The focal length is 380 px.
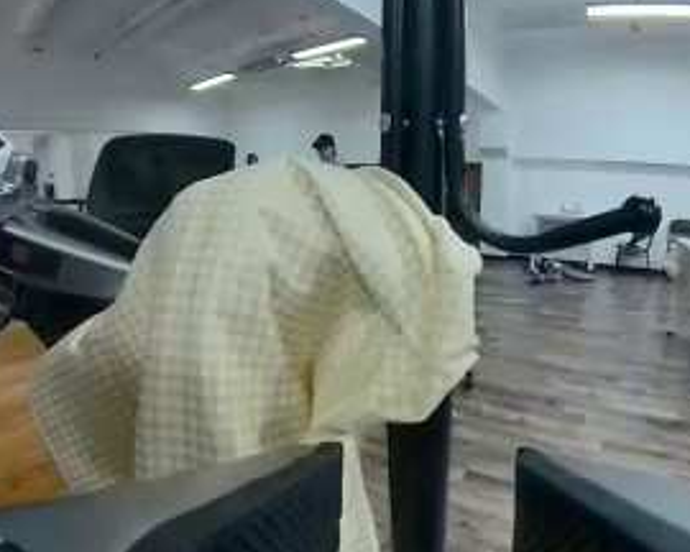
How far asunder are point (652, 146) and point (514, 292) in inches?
104.19

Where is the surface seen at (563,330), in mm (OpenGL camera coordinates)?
(1629, -429, -2586)

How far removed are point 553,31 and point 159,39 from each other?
5.615 m

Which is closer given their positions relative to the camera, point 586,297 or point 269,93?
point 586,297

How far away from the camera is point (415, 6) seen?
0.661 feet

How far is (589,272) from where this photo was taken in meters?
4.153

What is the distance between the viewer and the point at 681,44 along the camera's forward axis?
3050 millimetres

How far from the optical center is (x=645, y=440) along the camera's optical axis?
1283 mm

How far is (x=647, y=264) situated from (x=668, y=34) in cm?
293.0

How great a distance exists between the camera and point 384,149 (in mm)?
230

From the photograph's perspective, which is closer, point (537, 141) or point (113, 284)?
point (113, 284)

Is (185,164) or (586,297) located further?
(586,297)

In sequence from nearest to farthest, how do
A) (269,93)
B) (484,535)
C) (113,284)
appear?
(113,284), (484,535), (269,93)

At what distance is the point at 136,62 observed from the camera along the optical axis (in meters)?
5.721

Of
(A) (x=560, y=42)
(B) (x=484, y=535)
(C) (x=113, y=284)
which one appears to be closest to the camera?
(C) (x=113, y=284)

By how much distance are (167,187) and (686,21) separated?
5.352 m

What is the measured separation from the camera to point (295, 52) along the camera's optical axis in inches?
190.79

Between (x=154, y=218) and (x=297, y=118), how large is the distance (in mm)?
5465

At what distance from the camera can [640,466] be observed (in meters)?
1.156

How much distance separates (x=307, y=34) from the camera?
4.790 m

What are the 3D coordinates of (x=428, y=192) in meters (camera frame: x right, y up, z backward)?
(0.049, 0.051, -0.226)

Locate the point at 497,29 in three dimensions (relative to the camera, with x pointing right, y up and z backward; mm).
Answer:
(1822, 3182, -4143)

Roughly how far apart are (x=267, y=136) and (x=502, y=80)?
360.8cm
